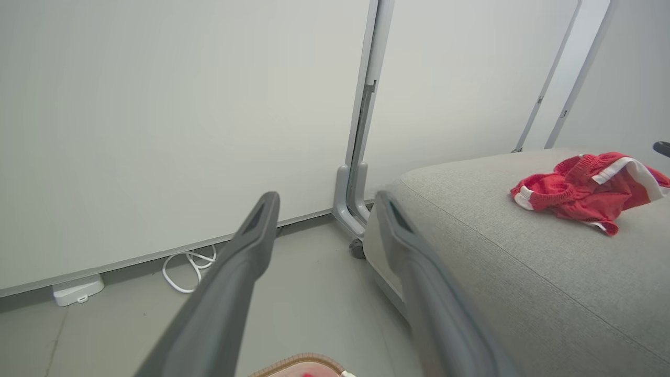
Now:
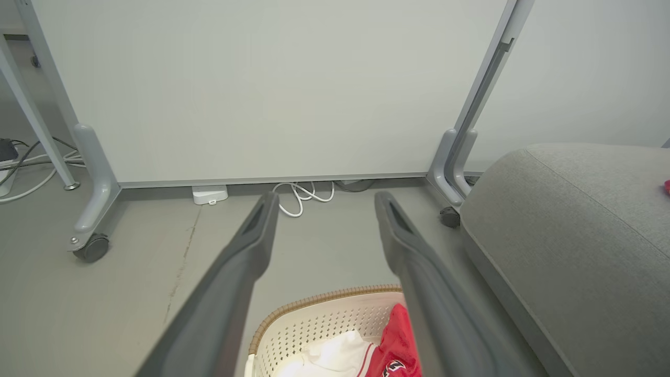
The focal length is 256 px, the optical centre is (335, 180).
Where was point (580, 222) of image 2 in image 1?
[451, 243]
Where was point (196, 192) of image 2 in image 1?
[57, 292]
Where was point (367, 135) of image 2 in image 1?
[260, 185]
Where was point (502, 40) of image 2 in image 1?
[367, 82]
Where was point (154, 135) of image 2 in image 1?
out of view
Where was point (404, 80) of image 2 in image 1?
[284, 128]
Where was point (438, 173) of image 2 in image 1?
[341, 207]
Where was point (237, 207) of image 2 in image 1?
[118, 297]
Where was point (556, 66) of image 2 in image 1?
[418, 98]
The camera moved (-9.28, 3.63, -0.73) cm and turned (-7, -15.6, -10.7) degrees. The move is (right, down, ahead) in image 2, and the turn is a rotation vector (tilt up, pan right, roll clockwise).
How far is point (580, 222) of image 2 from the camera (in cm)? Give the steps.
Match in image 1: (451, 243)
Lens distortion: too large to triangulate
Depth ≈ 38.4 cm
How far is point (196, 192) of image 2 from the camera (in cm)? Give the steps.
Match in image 1: (57, 292)
Lens distortion: too large to triangulate
Depth ≈ 71.7 cm
